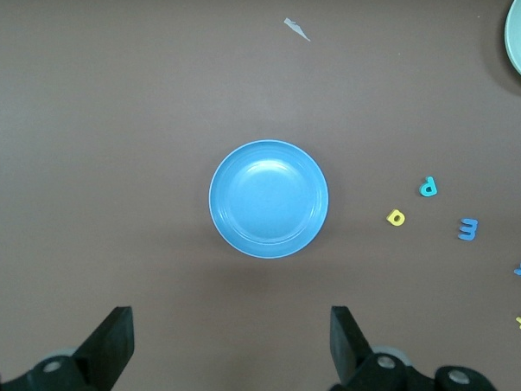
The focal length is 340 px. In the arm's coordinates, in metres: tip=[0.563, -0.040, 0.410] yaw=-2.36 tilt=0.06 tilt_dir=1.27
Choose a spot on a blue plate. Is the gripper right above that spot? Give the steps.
Blue plate: pixel (267, 191)
Spot straight below the gripper: (261, 195)
Gap right in the picture ≈ 0.011 m
Gap up in the picture ≈ 0.006 m
Picture right, in the arm's axes = (cos(yaw), sin(yaw)) = (cos(-2.36), sin(-2.36)) = (-0.710, -0.704)
Picture up, in the arm's axes = (-sin(yaw), cos(yaw)) = (0.704, -0.710)
Move = gap right × picture right + gap up × picture up = 0.011 × (-0.710, -0.704) + 0.006 × (0.704, -0.710) = (-0.004, -0.012) m
Target = tip + move = (0.563, -0.040) + (-0.004, -0.012) = (0.559, -0.052) m
Length of the move = √((-0.004)² + (-0.012)²) = 0.013 m
Lined up (within 0.02 m)? 0.013 < 0.02, so yes
